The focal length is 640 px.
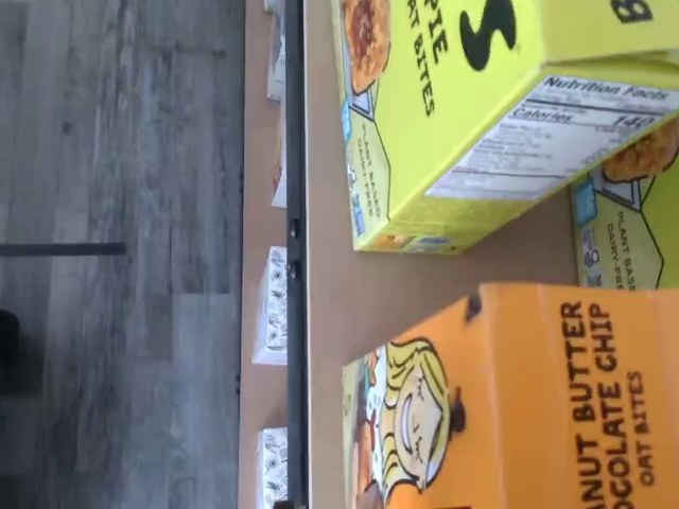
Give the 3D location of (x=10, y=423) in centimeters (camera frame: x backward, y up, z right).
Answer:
(-87.8, -21.5, -46.1)

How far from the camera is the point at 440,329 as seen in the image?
145 millimetres

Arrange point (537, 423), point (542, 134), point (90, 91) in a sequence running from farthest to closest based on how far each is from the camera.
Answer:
point (90, 91)
point (542, 134)
point (537, 423)

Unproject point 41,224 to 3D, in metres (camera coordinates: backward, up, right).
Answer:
(-0.956, 0.062, -0.455)

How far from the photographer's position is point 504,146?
0.581 feet

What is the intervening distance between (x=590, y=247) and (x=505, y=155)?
0.121 meters

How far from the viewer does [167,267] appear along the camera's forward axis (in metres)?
0.971

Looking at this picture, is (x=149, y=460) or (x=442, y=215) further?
(x=149, y=460)

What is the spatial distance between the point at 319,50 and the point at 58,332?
762mm

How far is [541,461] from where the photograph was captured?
0.114 metres

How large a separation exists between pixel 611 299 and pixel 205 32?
108.5 cm

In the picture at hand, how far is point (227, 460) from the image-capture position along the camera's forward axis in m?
0.914

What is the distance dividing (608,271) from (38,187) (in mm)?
914

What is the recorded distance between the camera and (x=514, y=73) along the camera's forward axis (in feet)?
0.491

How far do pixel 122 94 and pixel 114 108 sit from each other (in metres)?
0.028

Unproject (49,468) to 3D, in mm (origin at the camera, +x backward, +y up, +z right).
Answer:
(-872, -273, -405)

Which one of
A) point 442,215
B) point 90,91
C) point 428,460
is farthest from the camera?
point 90,91

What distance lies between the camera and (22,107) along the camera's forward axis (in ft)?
3.279

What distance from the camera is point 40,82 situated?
101.5 cm

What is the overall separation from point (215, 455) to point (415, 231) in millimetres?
753

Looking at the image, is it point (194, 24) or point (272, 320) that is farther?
point (194, 24)

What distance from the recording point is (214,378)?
941 millimetres

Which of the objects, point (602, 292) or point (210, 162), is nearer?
point (602, 292)
